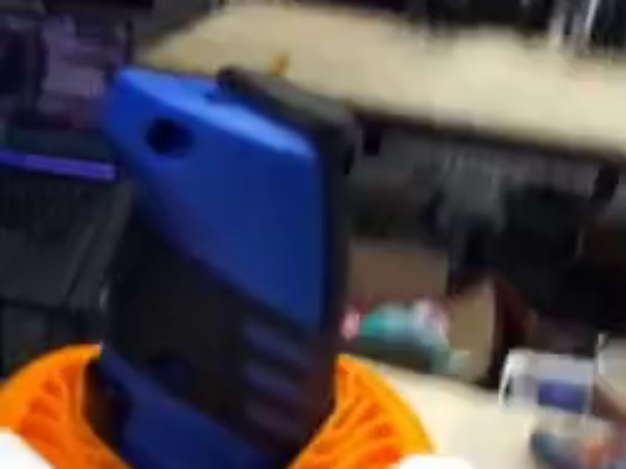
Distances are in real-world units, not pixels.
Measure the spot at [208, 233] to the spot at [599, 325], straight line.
2.50 m.

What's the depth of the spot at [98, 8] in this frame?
1.88 m.

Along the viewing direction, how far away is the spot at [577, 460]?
0.82 m.

